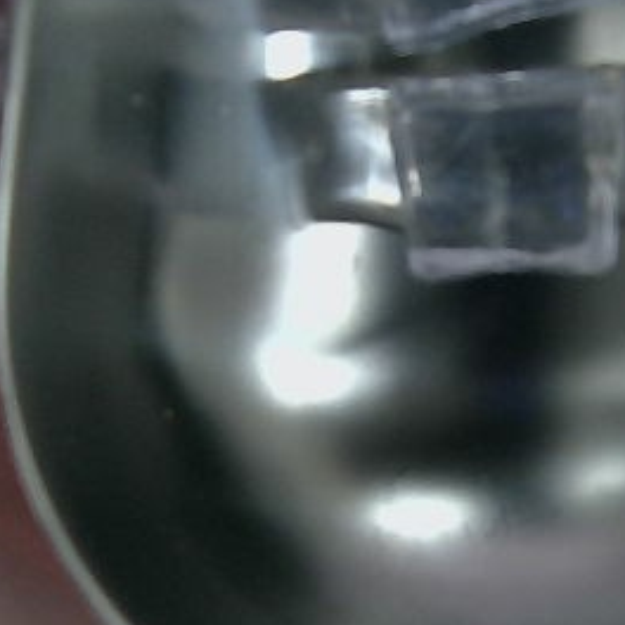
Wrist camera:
**Can I get the width of the ice at <512, 157>?**
approximately 2.4 cm

**what is distance between the ice at <512, 157> and the scoop at <505, 517>**
approximately 3.9 cm

